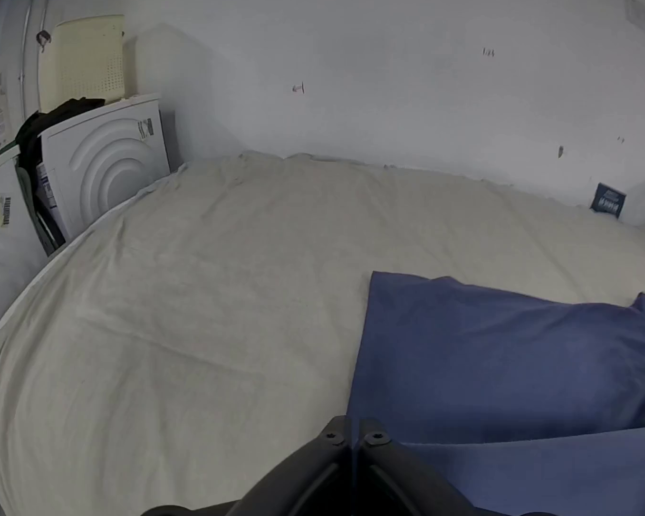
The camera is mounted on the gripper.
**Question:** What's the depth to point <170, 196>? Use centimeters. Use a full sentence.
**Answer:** In camera coordinates, point <170, 196> has a depth of 65.9 centimeters.

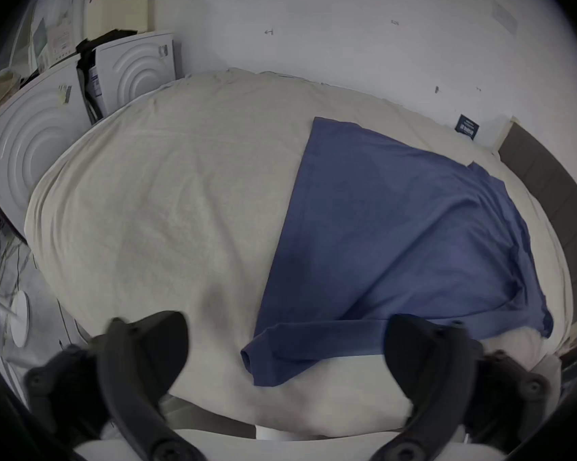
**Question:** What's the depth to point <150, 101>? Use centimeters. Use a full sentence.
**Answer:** In camera coordinates, point <150, 101> has a depth of 46.3 centimeters.

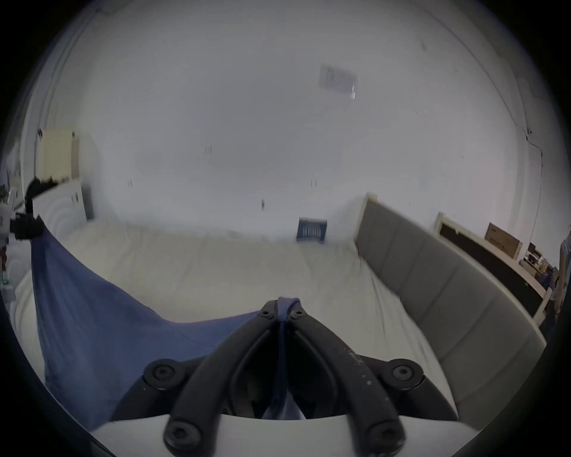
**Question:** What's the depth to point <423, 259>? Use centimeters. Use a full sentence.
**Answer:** In camera coordinates, point <423, 259> has a depth of 43.5 centimeters.

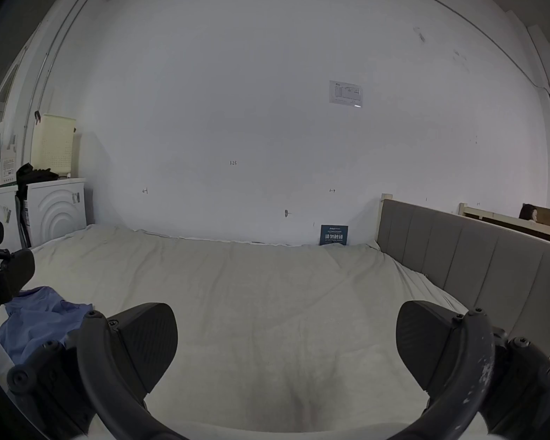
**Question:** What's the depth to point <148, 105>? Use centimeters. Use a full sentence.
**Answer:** In camera coordinates, point <148, 105> has a depth of 107.2 centimeters.

